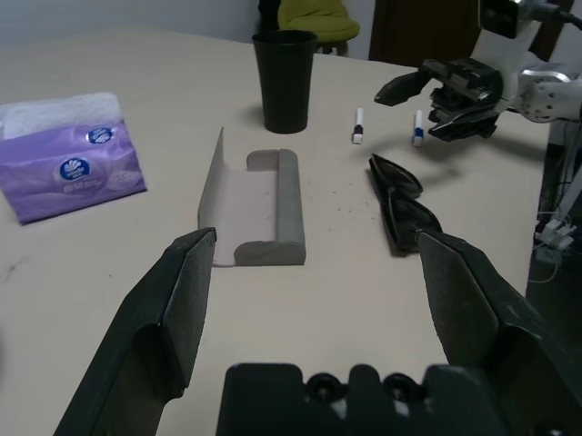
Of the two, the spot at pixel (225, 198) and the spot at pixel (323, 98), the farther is the spot at pixel (323, 98).
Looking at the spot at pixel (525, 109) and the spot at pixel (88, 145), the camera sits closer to the spot at pixel (88, 145).
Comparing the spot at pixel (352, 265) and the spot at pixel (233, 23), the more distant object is the spot at pixel (233, 23).
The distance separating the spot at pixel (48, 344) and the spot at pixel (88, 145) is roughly 18 centimeters.
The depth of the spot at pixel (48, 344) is 24 centimeters.
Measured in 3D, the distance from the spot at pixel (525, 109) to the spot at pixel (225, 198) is 34 centimeters.
